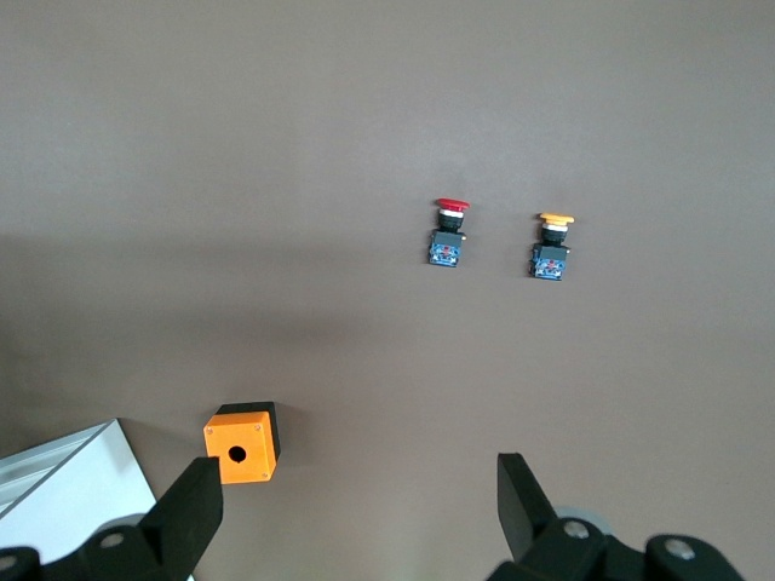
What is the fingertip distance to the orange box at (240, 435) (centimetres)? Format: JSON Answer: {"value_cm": 44.4}
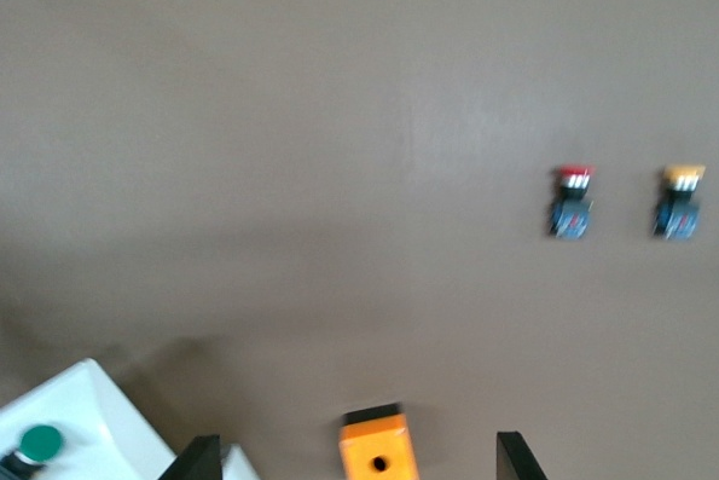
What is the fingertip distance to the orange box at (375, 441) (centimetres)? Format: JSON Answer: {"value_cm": 38.2}
